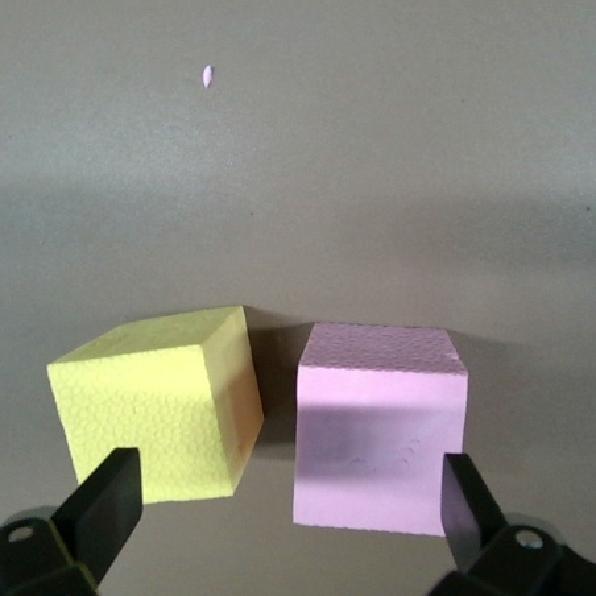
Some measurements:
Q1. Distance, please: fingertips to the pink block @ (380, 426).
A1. About 37 mm.

